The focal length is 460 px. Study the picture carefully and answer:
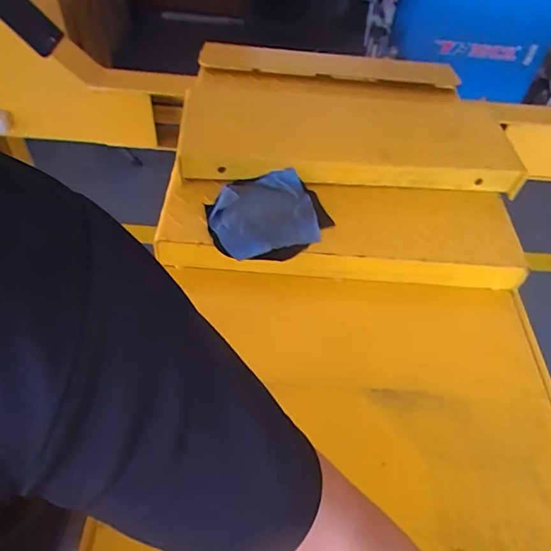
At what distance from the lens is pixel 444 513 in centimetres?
44.9

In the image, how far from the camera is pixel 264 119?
899mm

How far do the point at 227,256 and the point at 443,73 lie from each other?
1.916 ft

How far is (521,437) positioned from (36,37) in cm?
100.6

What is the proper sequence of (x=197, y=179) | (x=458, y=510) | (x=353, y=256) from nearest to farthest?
(x=458, y=510) < (x=353, y=256) < (x=197, y=179)

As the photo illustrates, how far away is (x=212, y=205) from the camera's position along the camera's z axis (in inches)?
24.36

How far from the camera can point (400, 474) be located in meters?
0.472

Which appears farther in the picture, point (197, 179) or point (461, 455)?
point (197, 179)

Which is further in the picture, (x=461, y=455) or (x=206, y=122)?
(x=206, y=122)

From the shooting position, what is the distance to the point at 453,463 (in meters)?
0.476

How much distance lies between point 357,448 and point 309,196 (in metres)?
0.341

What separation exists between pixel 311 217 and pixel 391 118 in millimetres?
281

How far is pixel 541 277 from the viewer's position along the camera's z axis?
2.004m

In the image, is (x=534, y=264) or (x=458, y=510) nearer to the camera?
(x=458, y=510)

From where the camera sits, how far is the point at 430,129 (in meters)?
0.730

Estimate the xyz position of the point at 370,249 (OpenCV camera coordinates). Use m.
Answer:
(0.126, -0.035, 0.601)

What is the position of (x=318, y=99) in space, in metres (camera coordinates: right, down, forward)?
(0.077, -0.314, 0.814)

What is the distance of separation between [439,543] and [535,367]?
10.49 inches

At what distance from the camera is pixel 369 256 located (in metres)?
0.597

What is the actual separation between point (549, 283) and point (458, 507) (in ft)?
6.110

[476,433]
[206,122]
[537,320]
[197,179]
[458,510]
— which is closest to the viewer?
[458,510]

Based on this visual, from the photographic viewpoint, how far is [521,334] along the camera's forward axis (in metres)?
0.608

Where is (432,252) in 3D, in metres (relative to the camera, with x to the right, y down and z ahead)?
(0.207, -0.030, 0.600)
